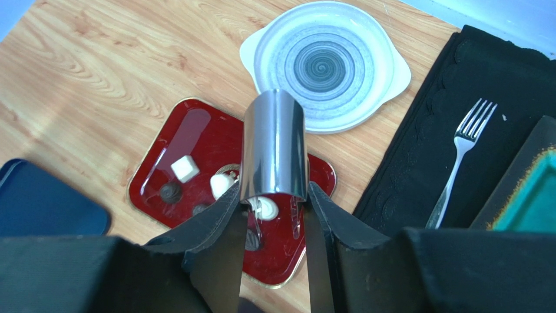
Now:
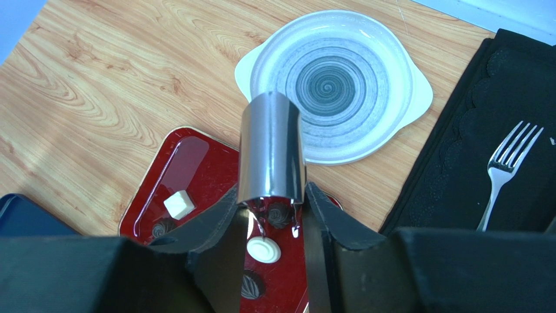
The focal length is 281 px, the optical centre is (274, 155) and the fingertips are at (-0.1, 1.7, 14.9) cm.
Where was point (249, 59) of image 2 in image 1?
[252, 41]
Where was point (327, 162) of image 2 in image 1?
[319, 131]
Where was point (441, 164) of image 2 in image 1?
[416, 134]
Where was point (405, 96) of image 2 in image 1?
[388, 77]
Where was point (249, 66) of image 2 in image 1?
[252, 47]
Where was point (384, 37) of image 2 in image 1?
[371, 27]
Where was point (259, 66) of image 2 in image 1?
[262, 47]
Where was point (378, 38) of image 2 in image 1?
[366, 27]
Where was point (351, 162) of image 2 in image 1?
[339, 132]
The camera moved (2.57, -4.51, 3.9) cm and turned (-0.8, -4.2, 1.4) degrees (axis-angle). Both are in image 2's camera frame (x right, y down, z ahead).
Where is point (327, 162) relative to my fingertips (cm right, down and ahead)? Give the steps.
In image 1: (319, 131)
Lens distortion: small
Without the rotation = (319, 131) rotated by (0.8, 4.2, -1.4) degrees = (340, 125)
Parallax in y = 125 - 162 = -37 px
Pixels from centre = 125 - 155 = -30 px
Depth = (focal length * move down - pixels from centre * move ahead) / parallax = (281 * (-4.51) - (-30) * 3.9) / (-37) = (-1267.31 - (-117)) / (-37) = -1150.31 / (-37) = 31.1 cm
Right of the camera = (x - centre x) * depth / focal length = (327 - 274) * 31.1 / 281 = 5.9 cm
Down from the camera = (y - centre y) * depth / focal length = (162 - 155) * 31.1 / 281 = 0.8 cm
From the fingertips = (right, down, depth) - fingertips = (5.9, 0.8, 31.1) - (-0.1, 1.7, 14.9) = (6.0, -0.9, 16.2) cm
Between the fingers? no
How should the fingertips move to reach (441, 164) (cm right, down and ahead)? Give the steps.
In image 1: (416, 134)
Lens distortion: small
Without the rotation = (416, 134) rotated by (0.8, 4.2, -1.4) degrees = (442, 125)
Parallax in y = 125 - 164 = -39 px
Pixels from centre = 125 - 155 = -30 px
Depth = (focal length * move down - pixels from centre * move ahead) / parallax = (281 * (-4.51) - (-30) * 3.9) / (-39) = (-1267.31 - (-117)) / (-39) = -1150.31 / (-39) = 29.5 cm
Right of the camera ~ 17.7 cm
Down from the camera ~ 0.9 cm
From the fingertips = (right, down, depth) - fingertips = (17.7, 0.9, 29.5) - (-0.1, 1.7, 14.9) = (17.8, -0.8, 14.6) cm
Between the fingers? no
